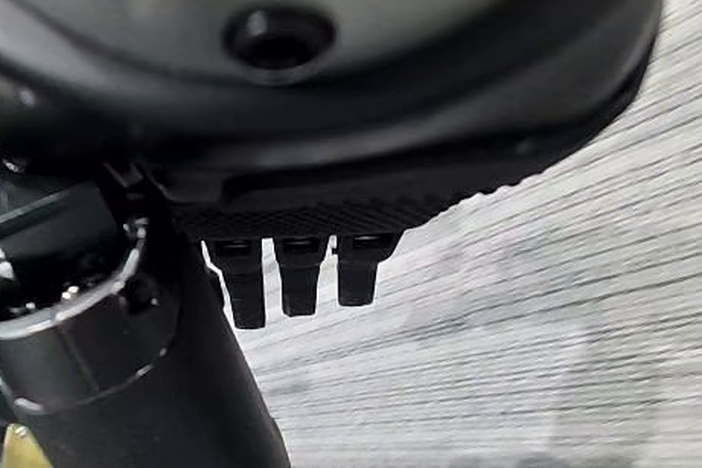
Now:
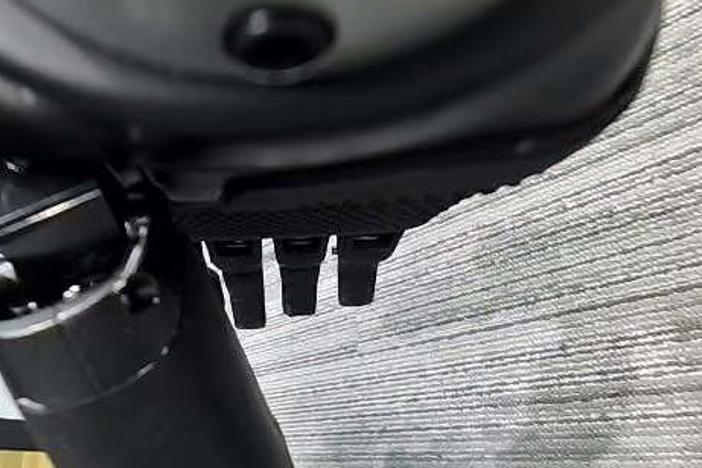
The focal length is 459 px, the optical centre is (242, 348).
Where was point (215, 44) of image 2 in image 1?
on the gripper
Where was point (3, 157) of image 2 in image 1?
on the gripper
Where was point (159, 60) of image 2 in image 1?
on the gripper
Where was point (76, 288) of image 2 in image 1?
on the gripper
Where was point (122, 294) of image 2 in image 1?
on the gripper
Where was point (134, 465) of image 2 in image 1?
on the gripper
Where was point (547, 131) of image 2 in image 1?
on the gripper
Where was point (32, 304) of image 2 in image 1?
on the gripper
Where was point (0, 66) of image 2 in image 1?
on the gripper
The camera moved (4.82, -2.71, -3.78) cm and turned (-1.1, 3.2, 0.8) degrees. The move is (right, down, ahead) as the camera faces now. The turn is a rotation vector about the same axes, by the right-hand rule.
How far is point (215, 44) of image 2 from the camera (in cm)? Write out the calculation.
Same point in image 1: it moves with the camera, so can't triangulate
Depth ~ 4.2 cm
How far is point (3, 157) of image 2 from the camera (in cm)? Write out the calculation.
Same point in image 1: it moves with the camera, so can't triangulate
Depth ~ 5.4 cm
